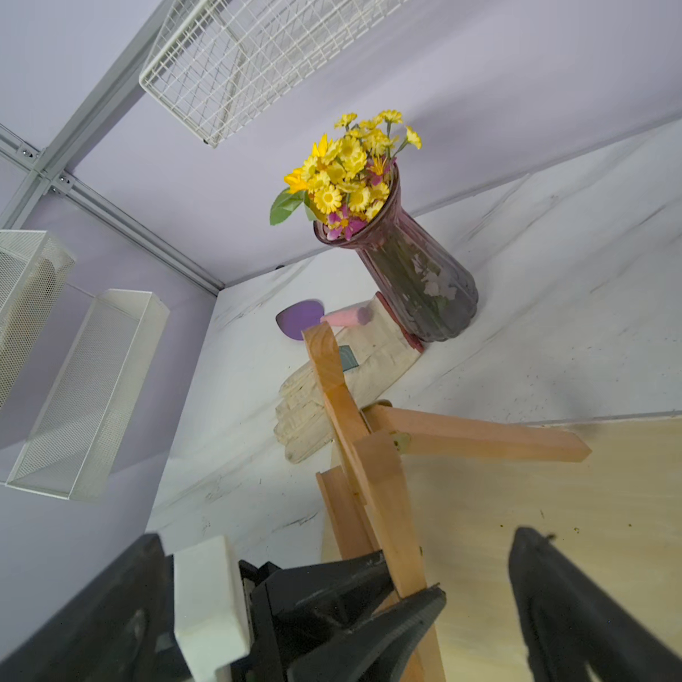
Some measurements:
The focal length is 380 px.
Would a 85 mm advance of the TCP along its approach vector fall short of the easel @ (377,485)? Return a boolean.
False
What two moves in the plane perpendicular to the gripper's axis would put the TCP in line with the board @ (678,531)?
The gripper should go 265 mm to the right and 171 mm down.
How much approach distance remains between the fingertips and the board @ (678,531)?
About 139 mm.
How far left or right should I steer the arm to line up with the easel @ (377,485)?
Estimate: 16 mm to the right.
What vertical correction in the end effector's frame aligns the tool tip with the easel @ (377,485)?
The up/down offset of the easel @ (377,485) from the tool axis, in gripper coordinates, is 25 mm down.
